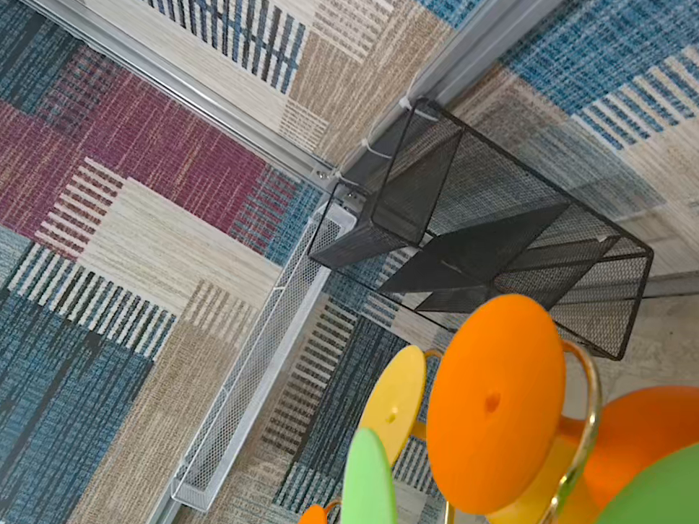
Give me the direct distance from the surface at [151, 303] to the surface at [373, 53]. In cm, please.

48.0 centimetres or so.

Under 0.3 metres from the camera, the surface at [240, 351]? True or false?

False.

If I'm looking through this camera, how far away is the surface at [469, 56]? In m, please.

I'd estimate 0.377 metres.

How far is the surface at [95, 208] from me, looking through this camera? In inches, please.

Close to 29.9 inches.

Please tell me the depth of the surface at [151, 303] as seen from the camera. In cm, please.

The camera is 76.4 centimetres from the surface at [151, 303].

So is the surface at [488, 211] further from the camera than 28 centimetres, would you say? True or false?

True.

